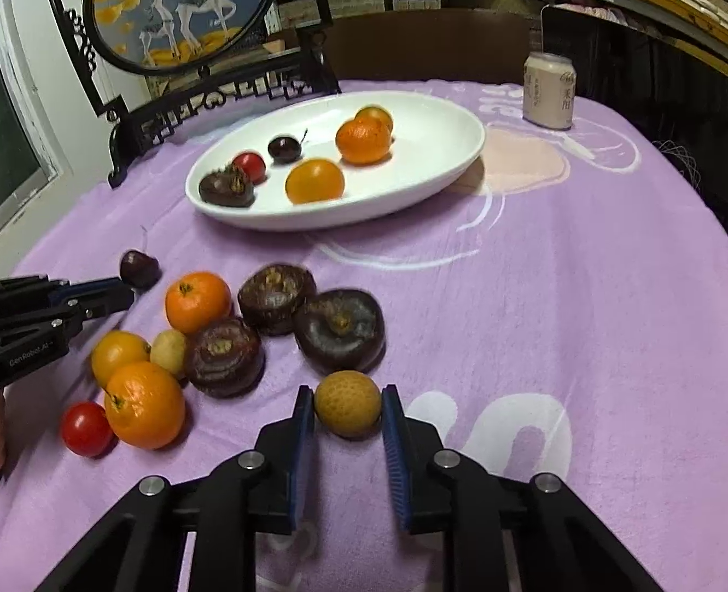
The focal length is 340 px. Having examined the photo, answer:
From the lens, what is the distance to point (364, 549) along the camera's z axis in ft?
0.312

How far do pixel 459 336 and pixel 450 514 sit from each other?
0.097 meters

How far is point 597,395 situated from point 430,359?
0.079m

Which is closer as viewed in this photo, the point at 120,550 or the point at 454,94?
the point at 120,550

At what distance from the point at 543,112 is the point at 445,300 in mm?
311

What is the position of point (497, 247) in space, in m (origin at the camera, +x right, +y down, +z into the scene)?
(0.079, -0.029, 0.187)

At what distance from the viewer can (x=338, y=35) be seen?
2.923 feet

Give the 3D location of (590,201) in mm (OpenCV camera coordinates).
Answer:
(174, -74, 208)

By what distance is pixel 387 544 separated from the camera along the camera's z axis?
95 mm

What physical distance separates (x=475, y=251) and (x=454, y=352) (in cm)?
7.0

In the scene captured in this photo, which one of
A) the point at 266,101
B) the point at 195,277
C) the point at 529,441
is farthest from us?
the point at 266,101

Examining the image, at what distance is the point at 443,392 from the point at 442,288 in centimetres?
5.9

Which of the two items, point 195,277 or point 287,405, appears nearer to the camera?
point 287,405

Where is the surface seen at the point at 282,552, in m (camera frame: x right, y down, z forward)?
(-0.030, 0.095, 0.096)

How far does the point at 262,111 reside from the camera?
0.468 m

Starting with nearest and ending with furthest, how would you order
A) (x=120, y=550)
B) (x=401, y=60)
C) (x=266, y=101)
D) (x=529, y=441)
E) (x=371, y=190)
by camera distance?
(x=120, y=550) < (x=529, y=441) < (x=371, y=190) < (x=266, y=101) < (x=401, y=60)

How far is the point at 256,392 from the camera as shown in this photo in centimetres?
14.5

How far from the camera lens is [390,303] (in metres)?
0.171

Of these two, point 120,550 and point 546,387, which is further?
point 546,387

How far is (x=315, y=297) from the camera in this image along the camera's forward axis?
0.155 metres

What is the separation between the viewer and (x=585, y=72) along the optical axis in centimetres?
64.6

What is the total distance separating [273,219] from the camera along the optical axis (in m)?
0.184

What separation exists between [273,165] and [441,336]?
237 millimetres
